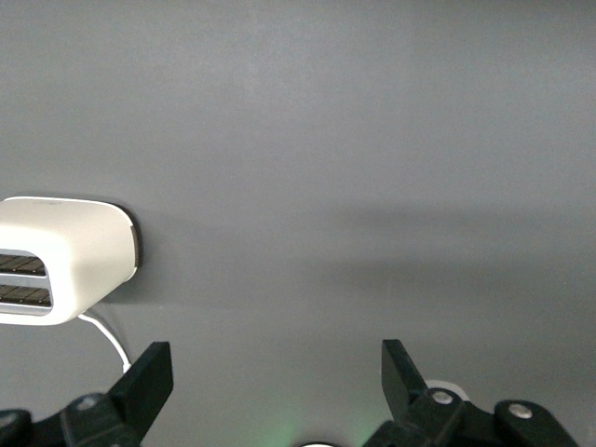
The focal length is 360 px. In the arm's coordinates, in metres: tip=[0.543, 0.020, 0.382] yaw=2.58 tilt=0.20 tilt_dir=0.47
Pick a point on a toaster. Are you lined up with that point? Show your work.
Toaster: at (66, 270)
Going straight down, the gripper lands at: (320, 203)
Error right in the picture: about -0.294 m
Error up in the picture: about -0.051 m
Picture right, in the arm's axes = (cos(yaw), sin(yaw)) = (cos(2.58), sin(2.58)) = (-0.846, 0.533)
Picture up, in the arm's axes = (-sin(yaw), cos(yaw)) = (-0.533, -0.846)
Move = error right * picture right + error up * picture up = -0.294 * (-0.846, 0.533) + (-0.051) * (-0.533, -0.846) = (0.276, -0.114) m
New position = tip + move = (0.543, 0.020) + (0.276, -0.114) = (0.819, -0.094) m
Distance to move = sqrt(0.276^2 + (-0.114)^2) = 0.299 m
Lined up (within 0.02 m)? 0.299 >= 0.02, so no
